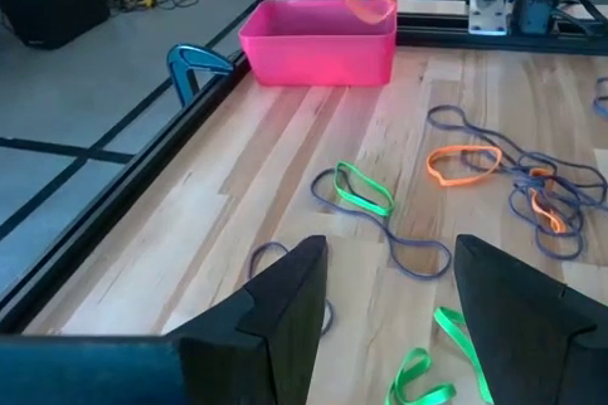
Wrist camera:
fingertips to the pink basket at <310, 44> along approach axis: 0.39 meters
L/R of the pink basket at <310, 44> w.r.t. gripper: Left
